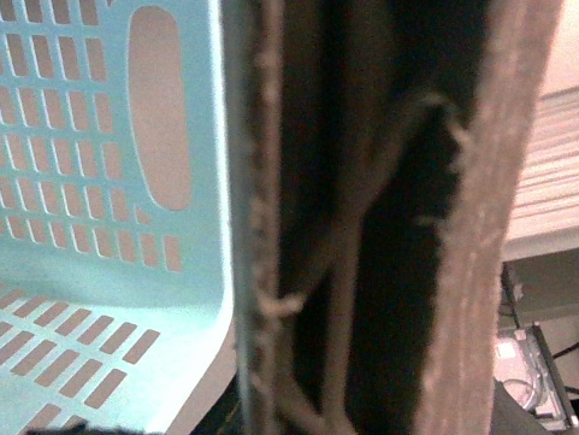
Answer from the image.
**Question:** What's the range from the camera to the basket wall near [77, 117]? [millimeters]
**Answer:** 256 millimeters

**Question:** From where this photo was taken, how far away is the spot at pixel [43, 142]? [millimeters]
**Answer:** 270 millimeters

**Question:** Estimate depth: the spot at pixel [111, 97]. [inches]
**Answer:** 9.6 inches

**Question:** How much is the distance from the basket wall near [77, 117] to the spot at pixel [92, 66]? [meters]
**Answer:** 0.030 meters

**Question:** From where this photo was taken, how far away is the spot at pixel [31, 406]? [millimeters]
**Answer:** 235 millimeters

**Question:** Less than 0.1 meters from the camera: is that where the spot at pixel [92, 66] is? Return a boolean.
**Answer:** false

